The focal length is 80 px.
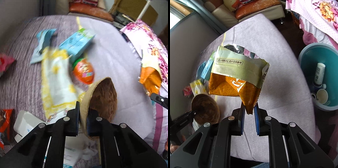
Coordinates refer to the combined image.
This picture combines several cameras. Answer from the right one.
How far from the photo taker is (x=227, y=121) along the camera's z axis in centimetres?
7.0

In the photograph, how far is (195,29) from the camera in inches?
21.96

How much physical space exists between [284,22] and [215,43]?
1.115 m

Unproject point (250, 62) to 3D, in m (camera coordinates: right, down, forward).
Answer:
(-0.004, -0.025, 0.089)

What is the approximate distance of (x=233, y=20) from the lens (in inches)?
30.41

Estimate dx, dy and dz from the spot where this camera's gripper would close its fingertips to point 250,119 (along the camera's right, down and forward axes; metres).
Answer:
(0.000, 0.044, 0.040)

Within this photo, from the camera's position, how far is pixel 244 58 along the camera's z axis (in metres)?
0.088

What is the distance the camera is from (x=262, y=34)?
247mm

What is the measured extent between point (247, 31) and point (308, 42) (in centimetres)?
46.6

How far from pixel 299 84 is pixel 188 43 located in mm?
892

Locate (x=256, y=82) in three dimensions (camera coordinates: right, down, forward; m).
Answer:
(0.003, -0.001, 0.095)

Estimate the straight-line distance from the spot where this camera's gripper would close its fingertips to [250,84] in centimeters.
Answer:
5.1

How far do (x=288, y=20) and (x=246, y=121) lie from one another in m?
1.417

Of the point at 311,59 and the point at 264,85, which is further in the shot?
the point at 311,59

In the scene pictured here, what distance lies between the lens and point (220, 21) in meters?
0.737

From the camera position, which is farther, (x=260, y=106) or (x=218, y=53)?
(x=260, y=106)

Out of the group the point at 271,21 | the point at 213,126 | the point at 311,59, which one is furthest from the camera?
the point at 271,21

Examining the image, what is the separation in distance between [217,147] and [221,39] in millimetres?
488

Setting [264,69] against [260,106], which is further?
[260,106]

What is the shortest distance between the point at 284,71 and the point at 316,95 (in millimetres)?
265

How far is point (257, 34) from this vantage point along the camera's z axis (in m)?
0.258

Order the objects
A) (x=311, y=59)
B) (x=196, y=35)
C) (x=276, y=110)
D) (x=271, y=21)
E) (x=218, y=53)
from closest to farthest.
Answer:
(x=218, y=53) → (x=276, y=110) → (x=311, y=59) → (x=196, y=35) → (x=271, y=21)

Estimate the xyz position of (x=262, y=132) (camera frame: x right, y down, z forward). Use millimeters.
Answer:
(8, 45, 64)

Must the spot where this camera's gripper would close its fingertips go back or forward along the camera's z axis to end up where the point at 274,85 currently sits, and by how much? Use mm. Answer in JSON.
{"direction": "forward", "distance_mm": 43}

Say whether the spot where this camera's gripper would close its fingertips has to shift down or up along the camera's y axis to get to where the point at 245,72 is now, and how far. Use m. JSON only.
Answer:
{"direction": "up", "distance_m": 0.049}

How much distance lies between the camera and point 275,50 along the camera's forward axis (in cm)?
20.1

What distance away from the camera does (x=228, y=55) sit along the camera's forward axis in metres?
0.090
